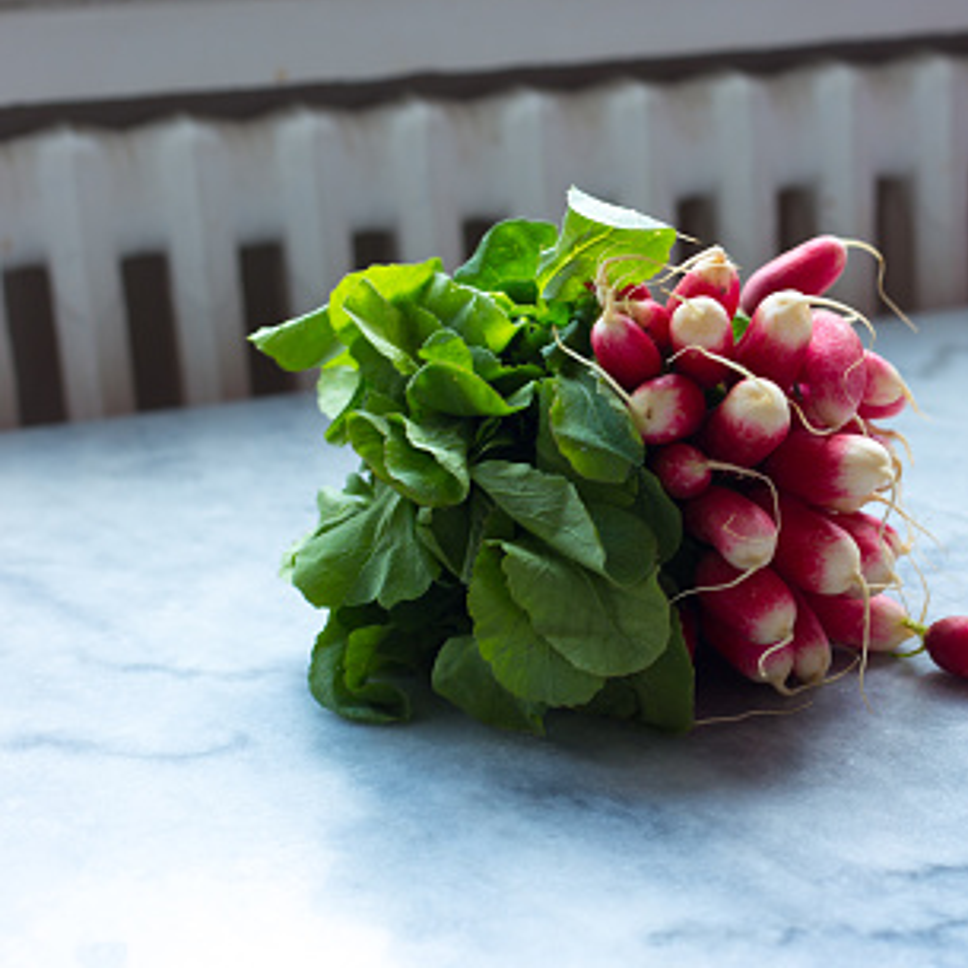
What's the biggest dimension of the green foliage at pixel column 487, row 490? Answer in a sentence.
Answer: The estimate for the length of the green foliage at pixel column 487, row 490 is 155 millimeters.
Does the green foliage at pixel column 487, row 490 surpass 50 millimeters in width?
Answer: yes
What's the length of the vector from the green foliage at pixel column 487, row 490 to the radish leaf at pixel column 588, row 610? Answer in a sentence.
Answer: The vector from the green foliage at pixel column 487, row 490 to the radish leaf at pixel column 588, row 610 has a length of 50 millimeters.
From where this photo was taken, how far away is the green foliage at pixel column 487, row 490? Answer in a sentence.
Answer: The green foliage at pixel column 487, row 490 lies at roughly 926 millimeters from the camera.
